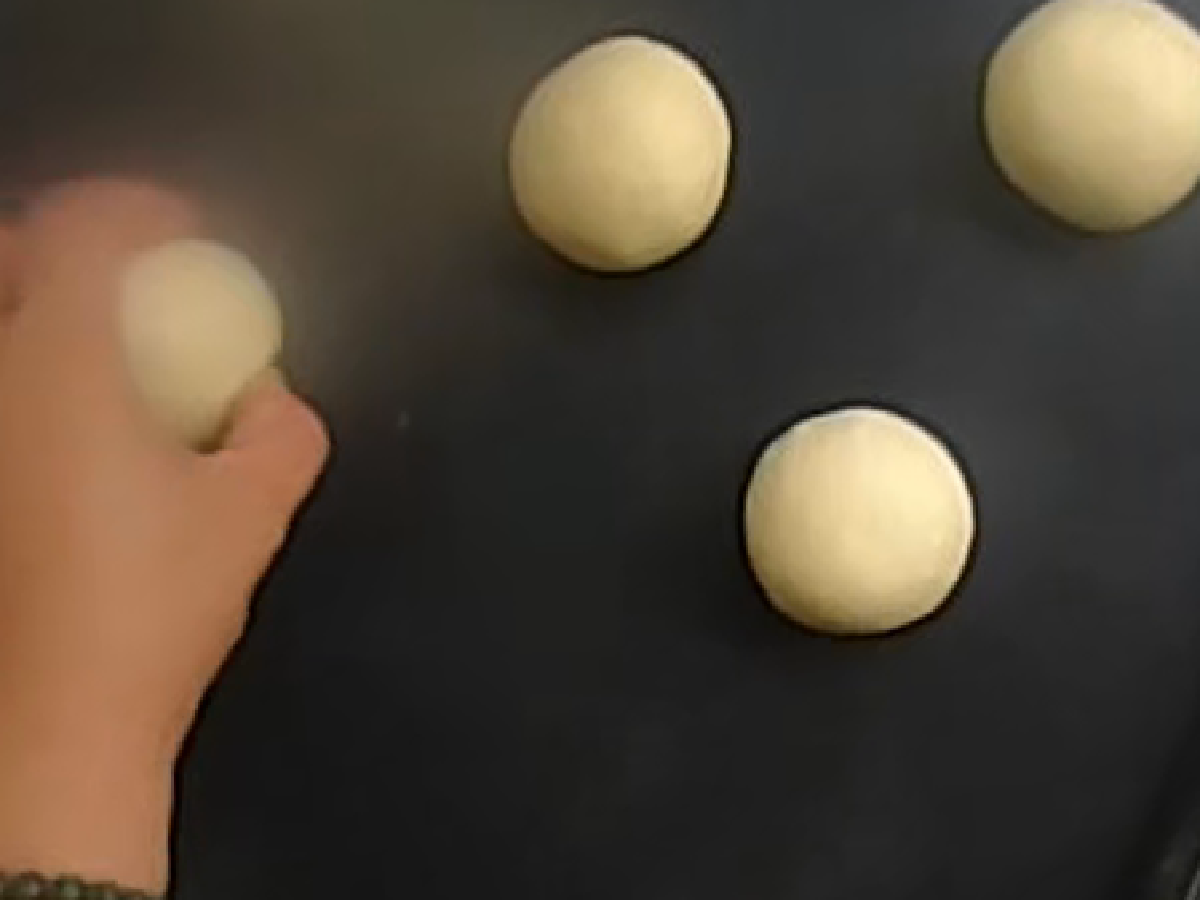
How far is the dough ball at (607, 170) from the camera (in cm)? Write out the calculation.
Endpoints: (620, 36), (620, 278)
Real span ≈ 6.2 cm
Span in pixels = 278 − 36 = 242 px
Focal length ≈ 2020 px
Distance = focal length × real span / span in pixels = 2020 × 6.2 / 242 = 51.8 cm
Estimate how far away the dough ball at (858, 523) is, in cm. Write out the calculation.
Endpoints: (741, 523), (976, 523)
Real span ≈ 6.2 cm
Span in pixels = 976 − 741 = 235 px
Distance = focal length × real span / span in pixels = 2020 × 6.2 / 235 = 53.3 cm
